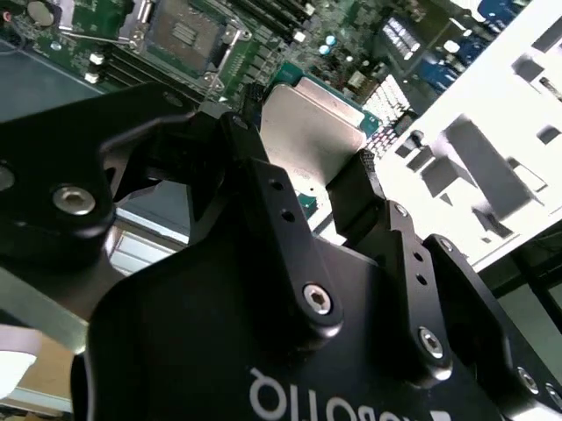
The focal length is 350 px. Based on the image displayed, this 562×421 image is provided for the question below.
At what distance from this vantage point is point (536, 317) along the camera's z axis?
1475 mm

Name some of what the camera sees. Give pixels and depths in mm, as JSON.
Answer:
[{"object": "cpu", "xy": [303, 135], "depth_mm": 151}]

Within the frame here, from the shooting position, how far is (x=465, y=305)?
0.107 metres

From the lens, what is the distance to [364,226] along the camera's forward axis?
136 mm

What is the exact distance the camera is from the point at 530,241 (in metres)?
1.588

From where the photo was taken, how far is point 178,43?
1.036ft

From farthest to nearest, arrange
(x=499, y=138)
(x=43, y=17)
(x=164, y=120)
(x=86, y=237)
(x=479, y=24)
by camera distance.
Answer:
(x=499, y=138) → (x=43, y=17) → (x=479, y=24) → (x=164, y=120) → (x=86, y=237)

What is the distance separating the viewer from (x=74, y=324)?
6.0 centimetres

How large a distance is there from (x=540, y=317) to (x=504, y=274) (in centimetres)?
26.6

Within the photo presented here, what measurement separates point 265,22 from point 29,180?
0.288 metres

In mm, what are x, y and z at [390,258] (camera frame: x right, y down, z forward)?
(33, 14, 102)

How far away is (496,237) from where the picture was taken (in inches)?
19.23

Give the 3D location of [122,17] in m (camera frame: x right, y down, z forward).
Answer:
(-0.136, -0.168, 0.300)

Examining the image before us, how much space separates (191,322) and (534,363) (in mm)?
94

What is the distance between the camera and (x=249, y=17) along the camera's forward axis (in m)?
0.300

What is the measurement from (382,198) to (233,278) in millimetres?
82

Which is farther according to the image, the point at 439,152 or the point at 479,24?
the point at 439,152

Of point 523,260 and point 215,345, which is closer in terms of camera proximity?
point 215,345
